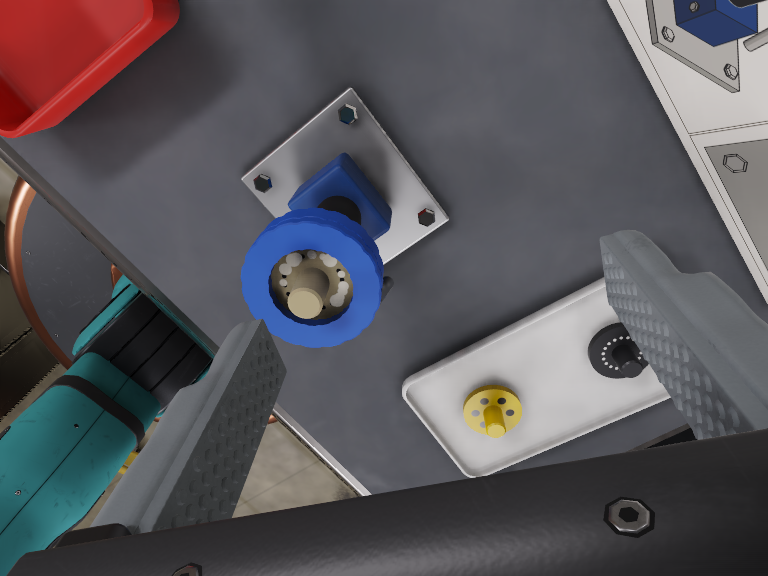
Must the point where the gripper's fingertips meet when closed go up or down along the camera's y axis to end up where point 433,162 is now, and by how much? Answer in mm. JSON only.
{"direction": "up", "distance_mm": 83}

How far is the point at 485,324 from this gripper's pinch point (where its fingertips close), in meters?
0.232

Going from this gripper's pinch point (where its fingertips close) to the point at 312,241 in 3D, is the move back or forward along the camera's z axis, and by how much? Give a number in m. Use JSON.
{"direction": "forward", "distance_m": 0.062}

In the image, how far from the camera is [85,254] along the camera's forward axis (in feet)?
2.726

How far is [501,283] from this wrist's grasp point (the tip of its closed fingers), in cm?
21.9

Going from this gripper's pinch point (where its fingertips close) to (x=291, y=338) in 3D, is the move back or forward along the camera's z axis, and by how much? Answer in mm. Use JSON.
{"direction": "forward", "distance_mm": 83}

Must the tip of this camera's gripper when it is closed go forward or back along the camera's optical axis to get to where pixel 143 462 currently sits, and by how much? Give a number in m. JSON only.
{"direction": "back", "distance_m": 0.043}

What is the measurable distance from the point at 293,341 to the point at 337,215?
5.9 cm

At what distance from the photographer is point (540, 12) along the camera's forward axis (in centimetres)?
28.7

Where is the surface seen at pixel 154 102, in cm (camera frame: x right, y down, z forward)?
(-13.7, -11.1, 31.9)

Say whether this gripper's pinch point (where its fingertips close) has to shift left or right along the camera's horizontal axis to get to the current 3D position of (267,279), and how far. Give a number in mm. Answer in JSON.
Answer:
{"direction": "left", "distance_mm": 62}

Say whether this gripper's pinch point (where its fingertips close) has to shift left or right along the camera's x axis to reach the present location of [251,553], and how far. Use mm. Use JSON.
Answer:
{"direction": "left", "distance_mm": 29}

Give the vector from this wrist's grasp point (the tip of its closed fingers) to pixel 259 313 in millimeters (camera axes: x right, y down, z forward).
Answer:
(-67, 5, 79)

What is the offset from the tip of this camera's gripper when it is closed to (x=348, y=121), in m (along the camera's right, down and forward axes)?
(-0.034, -0.102, 0.156)

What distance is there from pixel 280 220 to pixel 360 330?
0.058 meters

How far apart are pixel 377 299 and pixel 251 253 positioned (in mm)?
55

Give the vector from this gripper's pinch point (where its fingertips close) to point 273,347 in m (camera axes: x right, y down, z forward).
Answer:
(-0.046, 0.012, 0.007)

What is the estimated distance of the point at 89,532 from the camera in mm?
90

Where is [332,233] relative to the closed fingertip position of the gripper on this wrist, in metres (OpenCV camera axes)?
(-0.034, -0.028, 0.060)

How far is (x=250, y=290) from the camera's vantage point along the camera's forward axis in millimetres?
226
